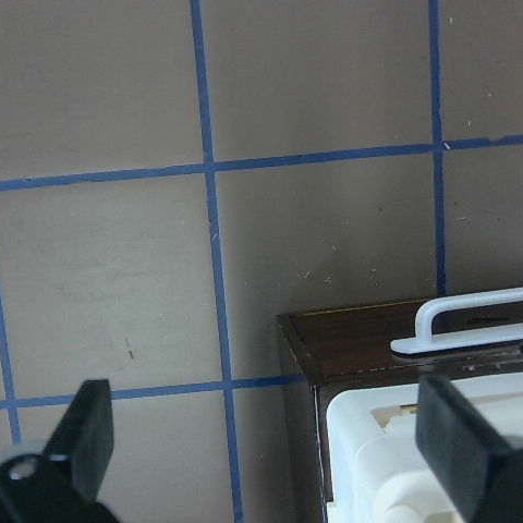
Query: What is the Euclidean distance from the gripper fingertips to the white bar handle? Answer in inches. Round it.
Result: 10
